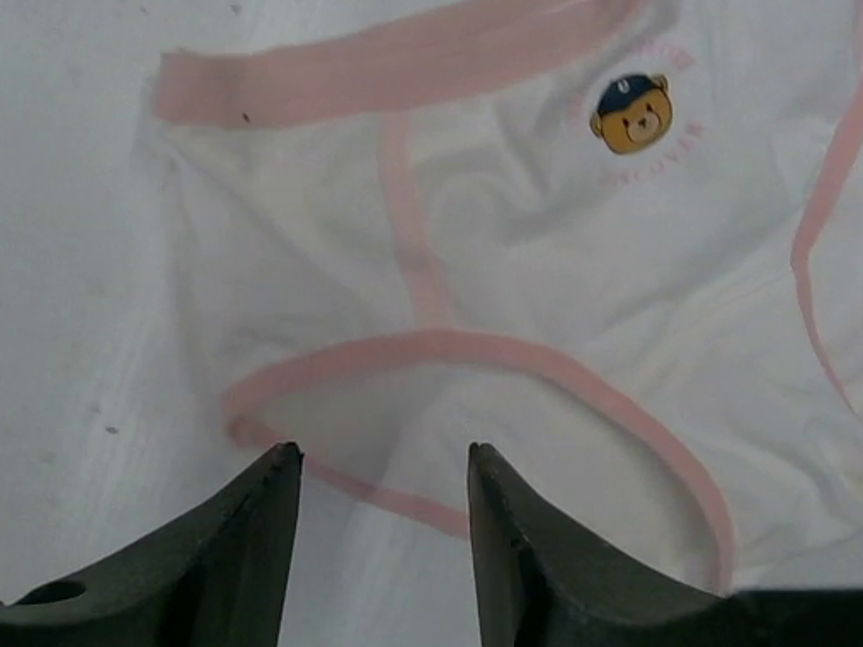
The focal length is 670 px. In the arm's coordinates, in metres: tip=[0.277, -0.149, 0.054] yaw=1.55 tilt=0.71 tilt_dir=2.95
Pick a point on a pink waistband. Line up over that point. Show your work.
Pink waistband: pixel (489, 41)
Where the gripper would land: (368, 405)
Gap right in the picture ≈ 0.034 m
Gap up in the picture ≈ 0.104 m
Picture right, in the arm's axes = (cos(yaw), sin(yaw)) = (cos(1.55), sin(1.55)) = (0.021, 1.000)
Picture up, in the arm's axes = (-sin(yaw), cos(yaw)) = (-1.000, 0.021)
Move = gap right · picture right + gap up · picture up = 0.034 · (0.021, 1.000) + 0.104 · (-1.000, 0.021) = (-0.103, 0.036) m
Target = tip + move = (0.277, -0.149) + (-0.103, 0.036) = (0.174, -0.113) m
Length of the move = √((-0.103)² + 0.036²) = 0.109 m
Lined up before the move (within 0.02 m)? 0.109 ≥ 0.02, so no
